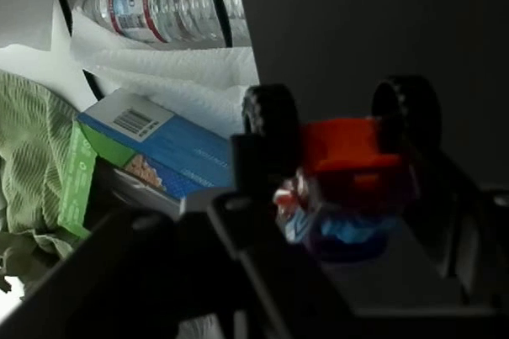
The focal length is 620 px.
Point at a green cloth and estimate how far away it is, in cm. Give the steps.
Location: (32, 117)
Edges: (15, 275), (45, 87)
Span in pixels = √((45 - 15)² + (275 - 87)²) = 190 px
Real span ≈ 21.4 cm
Depth = focal length × real span / span in pixels = 620 × 21.4 / 190 = 69.8 cm
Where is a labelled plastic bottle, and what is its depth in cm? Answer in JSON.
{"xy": [151, 3], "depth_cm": 50.0}
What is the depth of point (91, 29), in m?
0.538
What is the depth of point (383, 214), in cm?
15.0
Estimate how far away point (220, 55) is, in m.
0.483
